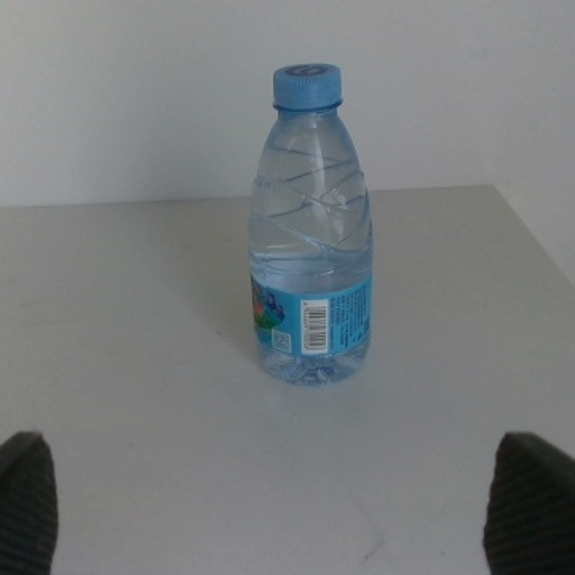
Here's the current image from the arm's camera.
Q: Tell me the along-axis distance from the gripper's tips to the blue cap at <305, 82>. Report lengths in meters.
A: 0.232
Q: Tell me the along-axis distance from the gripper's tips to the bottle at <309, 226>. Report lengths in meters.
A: 0.241
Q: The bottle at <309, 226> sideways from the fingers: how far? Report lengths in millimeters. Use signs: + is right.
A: 28
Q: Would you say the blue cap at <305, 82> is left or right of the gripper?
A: right
